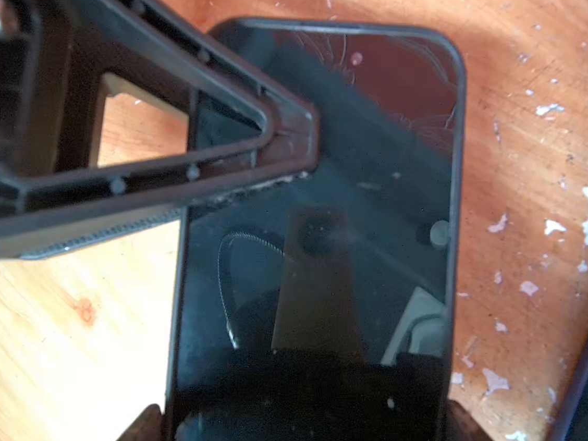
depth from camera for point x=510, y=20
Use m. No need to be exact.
0.14 meters or so.
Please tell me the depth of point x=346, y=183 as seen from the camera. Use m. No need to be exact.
0.09 meters, roughly.
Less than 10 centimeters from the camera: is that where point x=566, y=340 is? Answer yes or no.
No.
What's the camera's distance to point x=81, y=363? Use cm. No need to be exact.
I'd estimate 19 centimeters.
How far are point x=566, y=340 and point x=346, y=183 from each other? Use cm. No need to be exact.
Approximately 10 centimeters.
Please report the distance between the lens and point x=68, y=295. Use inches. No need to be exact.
That's 8 inches.
